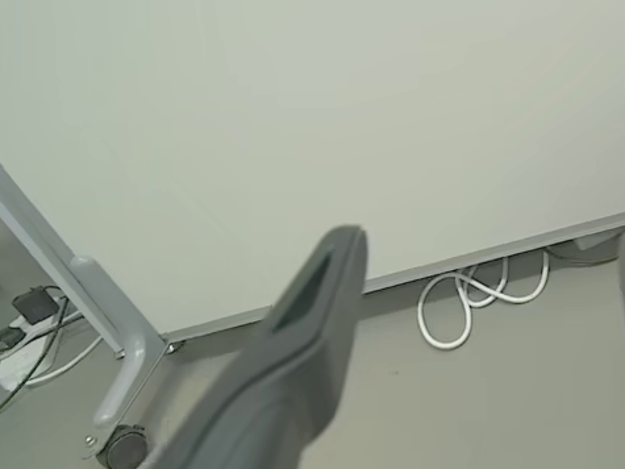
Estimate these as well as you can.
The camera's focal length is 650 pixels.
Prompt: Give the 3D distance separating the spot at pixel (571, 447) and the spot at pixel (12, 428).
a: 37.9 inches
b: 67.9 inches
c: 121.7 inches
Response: a: 37.9 inches

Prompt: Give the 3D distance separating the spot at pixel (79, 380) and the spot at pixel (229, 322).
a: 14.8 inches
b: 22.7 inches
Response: a: 14.8 inches

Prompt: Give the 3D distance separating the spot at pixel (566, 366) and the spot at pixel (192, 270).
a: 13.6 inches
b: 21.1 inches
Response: b: 21.1 inches

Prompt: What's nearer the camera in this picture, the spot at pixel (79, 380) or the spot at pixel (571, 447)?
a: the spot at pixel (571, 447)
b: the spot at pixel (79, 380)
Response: a: the spot at pixel (571, 447)

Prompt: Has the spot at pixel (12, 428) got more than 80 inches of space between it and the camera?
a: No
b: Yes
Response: a: No

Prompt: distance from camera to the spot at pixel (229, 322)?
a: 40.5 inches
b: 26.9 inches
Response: a: 40.5 inches

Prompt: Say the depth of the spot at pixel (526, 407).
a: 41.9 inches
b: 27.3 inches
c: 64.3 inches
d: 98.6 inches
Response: b: 27.3 inches

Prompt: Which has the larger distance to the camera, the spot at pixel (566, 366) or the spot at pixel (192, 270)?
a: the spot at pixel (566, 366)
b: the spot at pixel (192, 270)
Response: b: the spot at pixel (192, 270)

